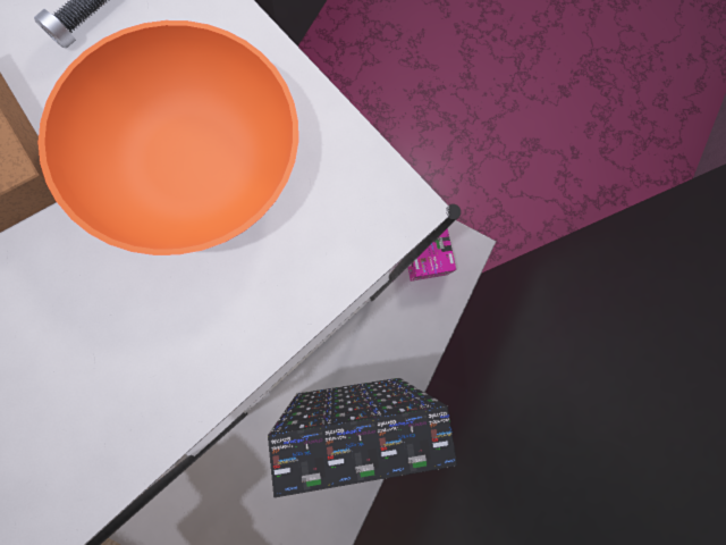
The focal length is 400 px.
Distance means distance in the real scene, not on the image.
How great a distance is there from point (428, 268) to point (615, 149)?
1627 millimetres

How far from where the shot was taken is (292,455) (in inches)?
16.06

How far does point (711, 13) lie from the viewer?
200.3 cm

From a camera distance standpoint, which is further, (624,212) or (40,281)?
(624,212)

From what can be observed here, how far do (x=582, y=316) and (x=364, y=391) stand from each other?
1.067 feet

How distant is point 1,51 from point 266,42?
152 millimetres

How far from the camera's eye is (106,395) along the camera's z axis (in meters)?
0.209

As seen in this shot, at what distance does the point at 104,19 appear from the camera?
0.243 meters

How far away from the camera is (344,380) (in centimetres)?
73.4

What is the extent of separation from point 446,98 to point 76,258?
186.3 cm

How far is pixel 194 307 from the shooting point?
8.64 inches

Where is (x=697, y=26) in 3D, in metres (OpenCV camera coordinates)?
(1.639, -1.205, 1.984)

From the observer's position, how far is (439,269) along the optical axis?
0.719 meters

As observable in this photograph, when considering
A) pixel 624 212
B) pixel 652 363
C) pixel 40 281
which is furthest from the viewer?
pixel 624 212

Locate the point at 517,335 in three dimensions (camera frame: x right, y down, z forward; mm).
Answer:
(248, 101, 649)

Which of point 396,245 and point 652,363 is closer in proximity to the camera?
point 396,245

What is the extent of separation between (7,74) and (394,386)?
556 mm

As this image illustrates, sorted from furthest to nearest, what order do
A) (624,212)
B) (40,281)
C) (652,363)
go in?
1. (624,212)
2. (652,363)
3. (40,281)

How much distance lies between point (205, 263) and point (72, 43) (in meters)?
0.153

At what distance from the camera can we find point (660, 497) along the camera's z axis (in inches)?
11.31

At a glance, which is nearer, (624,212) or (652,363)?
(652,363)

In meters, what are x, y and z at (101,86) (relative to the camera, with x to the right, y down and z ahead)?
(-0.139, -0.099, 0.215)

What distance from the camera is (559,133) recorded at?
183.8cm
